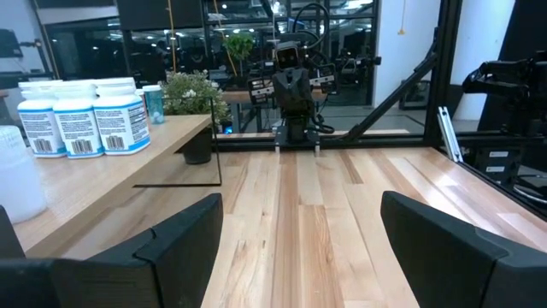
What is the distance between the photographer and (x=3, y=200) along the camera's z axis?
17.6 centimetres

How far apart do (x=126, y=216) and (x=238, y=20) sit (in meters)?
3.179

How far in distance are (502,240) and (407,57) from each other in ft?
14.513

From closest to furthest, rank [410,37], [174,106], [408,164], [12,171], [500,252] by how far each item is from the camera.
[500,252]
[12,171]
[174,106]
[408,164]
[410,37]

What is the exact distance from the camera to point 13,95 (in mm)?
2822

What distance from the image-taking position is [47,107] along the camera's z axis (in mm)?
289

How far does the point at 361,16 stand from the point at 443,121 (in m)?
3.522

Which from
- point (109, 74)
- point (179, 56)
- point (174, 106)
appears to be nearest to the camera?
point (174, 106)

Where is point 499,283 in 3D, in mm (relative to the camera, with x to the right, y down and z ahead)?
(46, 26, 56)

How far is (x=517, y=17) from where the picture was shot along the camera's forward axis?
4.378ft

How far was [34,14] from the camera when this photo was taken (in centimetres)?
325.0

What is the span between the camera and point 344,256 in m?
0.355

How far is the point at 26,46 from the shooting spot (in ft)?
10.333

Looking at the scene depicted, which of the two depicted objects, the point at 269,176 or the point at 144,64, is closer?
the point at 269,176

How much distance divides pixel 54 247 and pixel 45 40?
435.3 cm

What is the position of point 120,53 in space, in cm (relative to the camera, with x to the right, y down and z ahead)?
(-191.5, -127.4, 338.6)

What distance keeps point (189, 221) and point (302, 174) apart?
0.530m

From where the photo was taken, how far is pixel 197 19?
304.7cm

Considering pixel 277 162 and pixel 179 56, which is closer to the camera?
pixel 277 162

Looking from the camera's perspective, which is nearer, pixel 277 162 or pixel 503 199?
pixel 503 199

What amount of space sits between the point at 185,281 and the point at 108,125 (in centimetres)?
28.1

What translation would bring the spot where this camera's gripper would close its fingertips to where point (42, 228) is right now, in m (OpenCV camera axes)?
(-0.163, 0.028, 0.069)

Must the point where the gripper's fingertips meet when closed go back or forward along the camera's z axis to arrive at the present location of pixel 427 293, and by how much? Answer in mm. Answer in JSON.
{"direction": "back", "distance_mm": 31}

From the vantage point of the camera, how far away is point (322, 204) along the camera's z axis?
48.0 cm

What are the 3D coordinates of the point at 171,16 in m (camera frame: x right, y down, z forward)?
(-1.145, -1.529, 3.001)

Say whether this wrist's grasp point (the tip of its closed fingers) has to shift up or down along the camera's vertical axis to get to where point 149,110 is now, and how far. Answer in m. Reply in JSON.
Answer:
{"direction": "up", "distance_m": 0.096}

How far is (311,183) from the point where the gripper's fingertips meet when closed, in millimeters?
455
